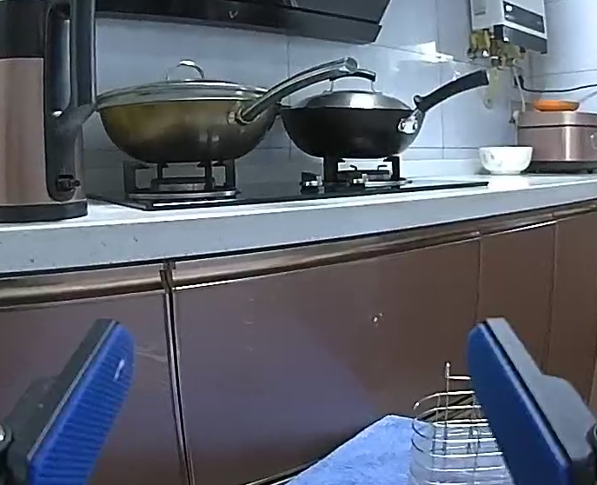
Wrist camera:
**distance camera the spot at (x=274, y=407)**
Around 69.8 cm.

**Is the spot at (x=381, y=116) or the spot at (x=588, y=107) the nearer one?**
It's the spot at (x=381, y=116).

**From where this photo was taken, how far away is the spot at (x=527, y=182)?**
109.6 cm, roughly.

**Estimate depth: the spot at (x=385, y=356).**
Roughly 80.5 cm.

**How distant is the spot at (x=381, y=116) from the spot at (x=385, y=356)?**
48.0 cm or so.

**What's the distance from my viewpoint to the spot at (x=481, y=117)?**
Estimated at 177.9 cm.

